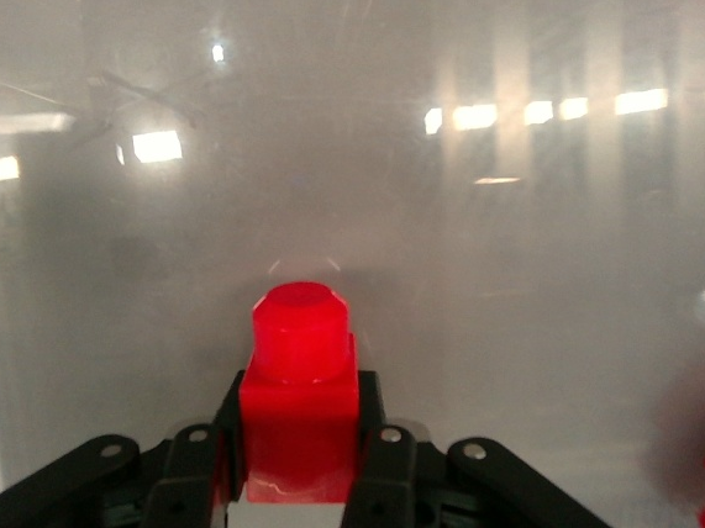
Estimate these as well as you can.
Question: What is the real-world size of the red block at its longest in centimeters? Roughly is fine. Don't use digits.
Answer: Six centimetres

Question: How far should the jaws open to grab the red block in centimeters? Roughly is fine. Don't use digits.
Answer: Three centimetres

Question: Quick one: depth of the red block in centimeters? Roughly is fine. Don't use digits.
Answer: Thirteen centimetres

